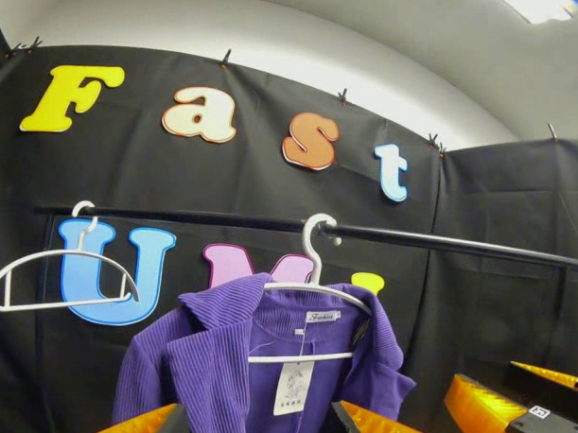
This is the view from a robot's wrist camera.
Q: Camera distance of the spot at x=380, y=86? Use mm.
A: 1550
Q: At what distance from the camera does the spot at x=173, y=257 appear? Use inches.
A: 30.3
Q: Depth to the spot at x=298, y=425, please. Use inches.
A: 13.1
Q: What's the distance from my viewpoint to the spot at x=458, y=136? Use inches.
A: 67.0
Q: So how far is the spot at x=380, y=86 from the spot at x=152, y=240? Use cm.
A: 152.0
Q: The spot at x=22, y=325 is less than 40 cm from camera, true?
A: No
